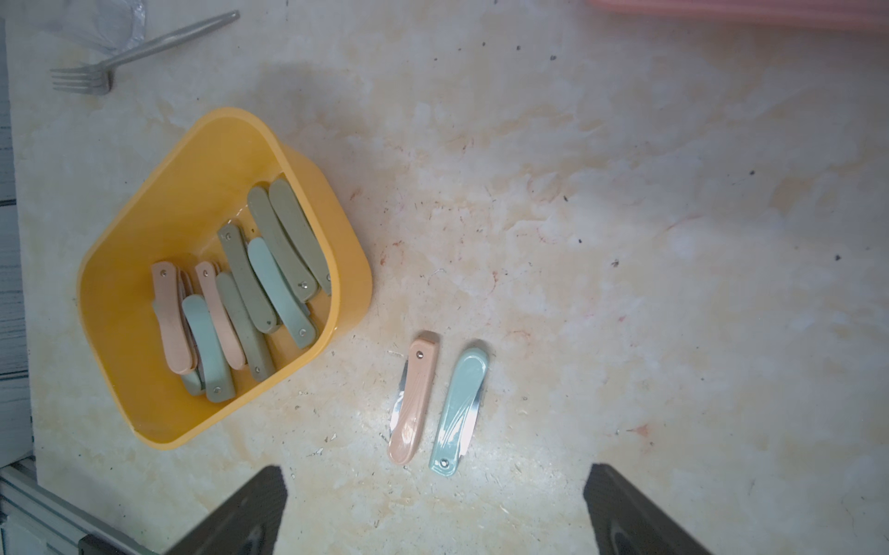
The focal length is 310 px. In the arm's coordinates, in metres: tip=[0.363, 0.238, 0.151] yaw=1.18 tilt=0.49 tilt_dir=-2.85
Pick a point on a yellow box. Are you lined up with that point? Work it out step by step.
Yellow box: pixel (229, 155)
Where the gripper would land: (501, 351)
Offset right in the picture ≈ -0.189 m
Offset up in the picture ≈ 0.130 m
Picture right, in the arm's axes = (cos(yaw), sin(yaw)) = (cos(1.18), sin(1.18)) = (0.381, 0.925)
Picture up, in the arm's axes = (-sin(yaw), cos(yaw)) = (-0.925, 0.381)
Move = offset right · picture right + offset up · picture up = -0.189 · (0.381, 0.925) + 0.130 · (-0.925, 0.381) = (-0.192, -0.125) m
Goal = tip + move = (0.363, 0.238) + (-0.192, -0.125) = (0.171, 0.113) m
Length of the move = √((-0.192)² + (-0.125)²) = 0.229 m
Lined up (within 0.02 m)? 0.229 ≥ 0.02, so no
